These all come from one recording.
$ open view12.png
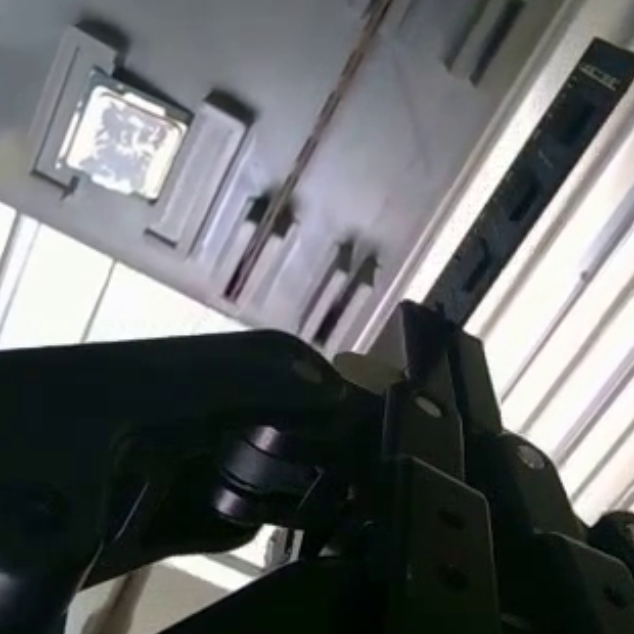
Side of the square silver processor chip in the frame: left.
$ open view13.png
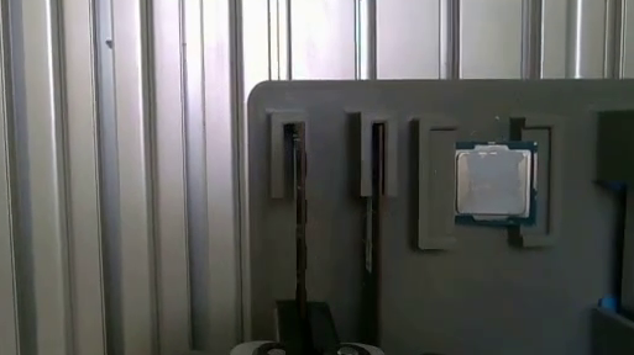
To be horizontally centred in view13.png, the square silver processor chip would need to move left.
